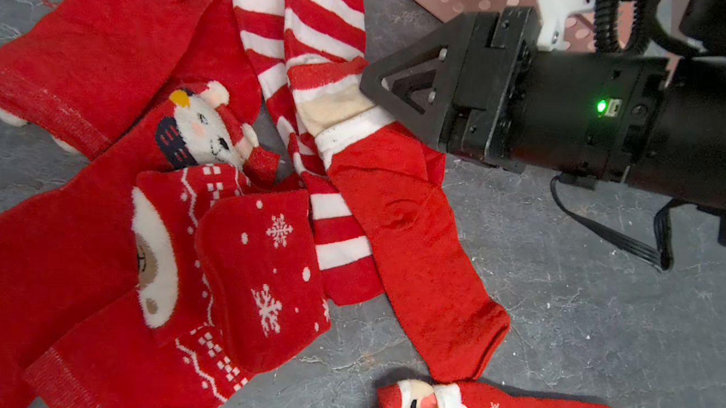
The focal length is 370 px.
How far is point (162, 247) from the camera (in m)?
0.18
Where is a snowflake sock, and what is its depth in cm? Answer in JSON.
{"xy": [252, 236], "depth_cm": 18.9}
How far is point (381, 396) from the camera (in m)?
0.25
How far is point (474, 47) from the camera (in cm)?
19.3
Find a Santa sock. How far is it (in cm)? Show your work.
Position in the image: (455, 323)
Opposite edges: (326, 63), (480, 373)
Size in the image = sqrt((480 - 326)^2 + (373 - 63)^2) = 346 px
Real size ≈ 24.1 cm
Distance = focal length * real size / size in the image = 370 * 24.1 / 346 = 25.8 cm
